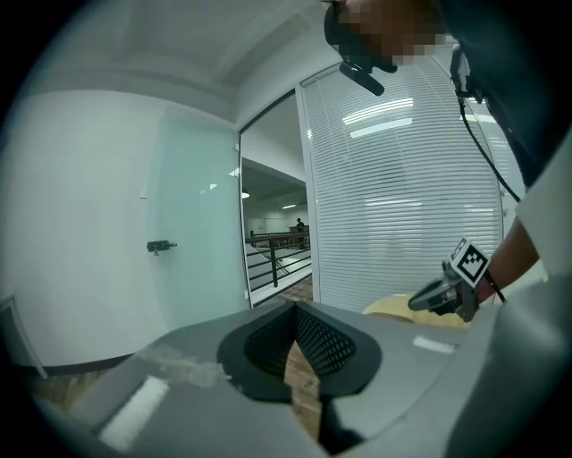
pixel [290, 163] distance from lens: 250 centimetres.
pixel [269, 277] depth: 222 centimetres.
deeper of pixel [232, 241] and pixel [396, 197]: Pixel [232, 241].
